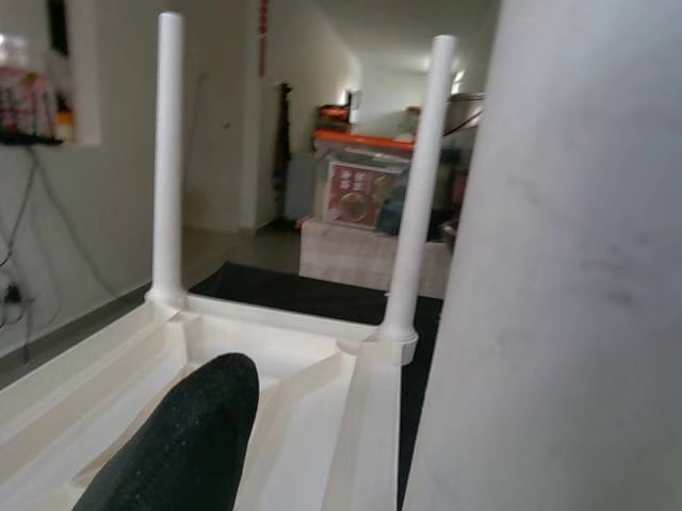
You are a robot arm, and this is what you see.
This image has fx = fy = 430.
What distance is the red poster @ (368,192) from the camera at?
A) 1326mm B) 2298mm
A) 1326mm
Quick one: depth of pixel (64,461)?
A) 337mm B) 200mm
A) 337mm
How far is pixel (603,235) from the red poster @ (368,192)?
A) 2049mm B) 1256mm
B) 1256mm
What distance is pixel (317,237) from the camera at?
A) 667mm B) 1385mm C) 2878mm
B) 1385mm
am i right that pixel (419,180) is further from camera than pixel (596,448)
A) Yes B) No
A) Yes
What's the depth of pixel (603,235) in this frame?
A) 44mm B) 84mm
B) 84mm
